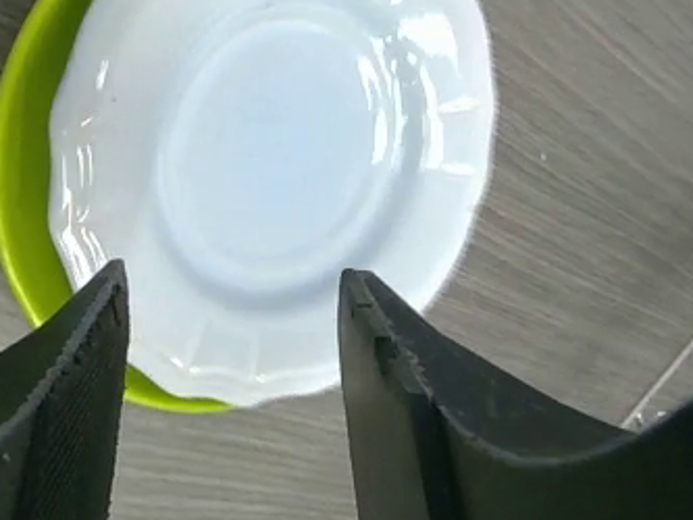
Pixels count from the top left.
In this picture, how far from the camera is point 660,400? Answer in a sentence.
The scene depth at point 660,400 is 447 millimetres.
At what distance from the camera does point 202,338 appear? Answer in a sentence.
The scene depth at point 202,338 is 226 millimetres.
How far away does point 352,196 sit from the point where this was shot? Answer in a sentence.
Seen from the camera, point 352,196 lies at a depth of 253 millimetres.
For point 523,194 and point 286,290, how much farther from the camera is the first? Answer in a sentence.
Depth-wise, point 523,194 exceeds point 286,290 by 85 millimetres.
Find the distance between point 344,23 and the camera. Answer in a sentence.
The distance from the camera to point 344,23 comes out to 229 millimetres.
Estimate the camera's range to point 265,308. Answer in a sentence.
Point 265,308 has a depth from the camera of 241 millimetres.
